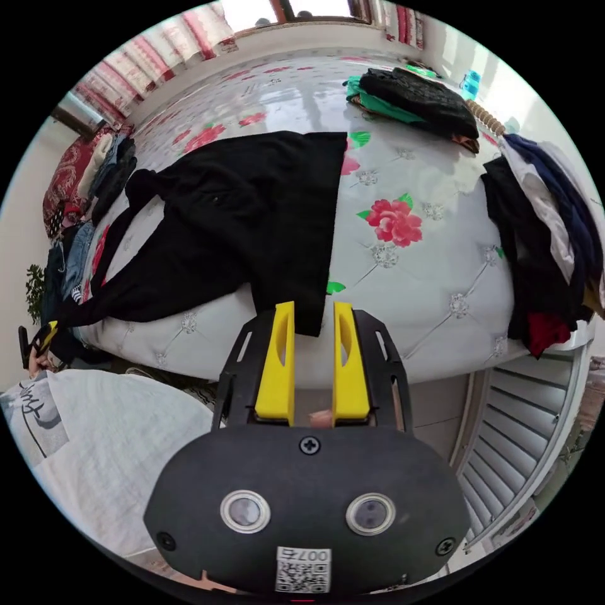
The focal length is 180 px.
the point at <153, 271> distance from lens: 255 mm
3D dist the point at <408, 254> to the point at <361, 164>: 173 mm
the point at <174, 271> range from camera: 246 mm
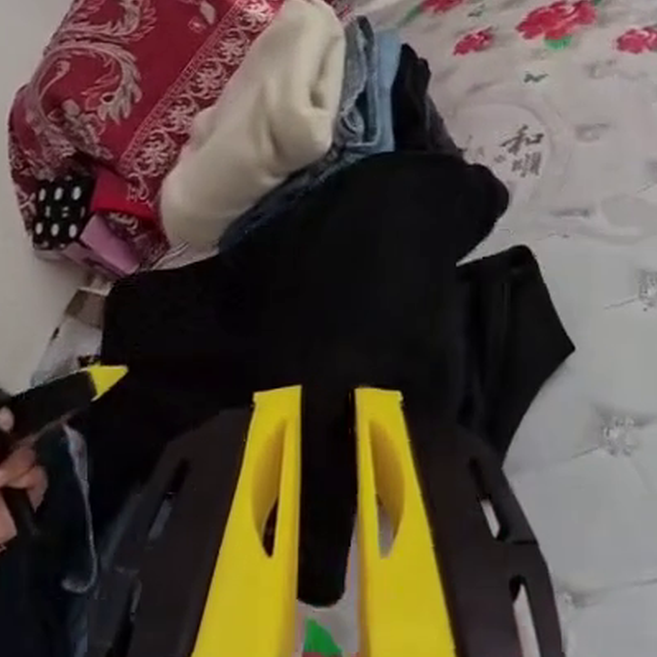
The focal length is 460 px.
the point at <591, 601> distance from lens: 256 mm
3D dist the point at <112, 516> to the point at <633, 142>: 754 mm
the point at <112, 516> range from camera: 515 mm
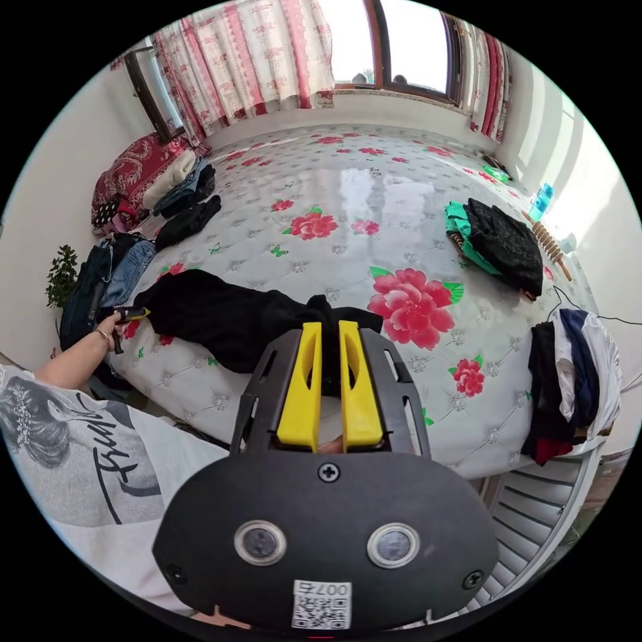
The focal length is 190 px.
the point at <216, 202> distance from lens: 645 mm
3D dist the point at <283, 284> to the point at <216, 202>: 622 mm
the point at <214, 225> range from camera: 601 mm
